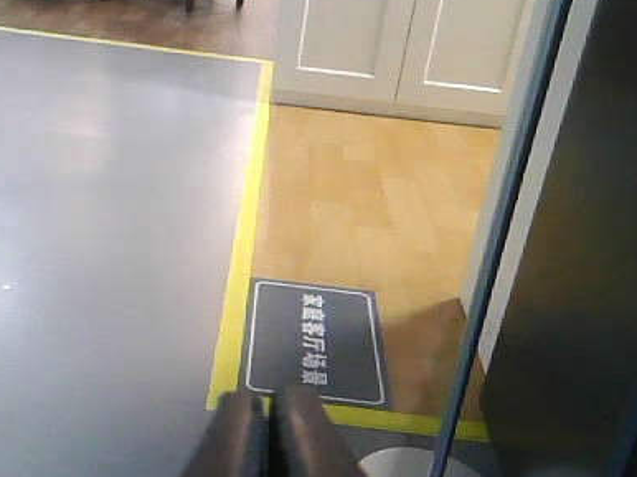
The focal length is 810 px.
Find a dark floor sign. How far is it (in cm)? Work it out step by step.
Pixel: (312, 335)
Edges: (246, 334), (384, 350)
Span in pixels = sqrt((384 - 246)**2 + (350 - 334)**2) = 139 px
Physical span ~ 29.8 cm
Distance = focal length * physical span / span in pixels = 810 * 29.8 / 139 = 173.7 cm
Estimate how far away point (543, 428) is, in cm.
124.9
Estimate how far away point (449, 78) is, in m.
3.12
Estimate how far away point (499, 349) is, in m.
1.55
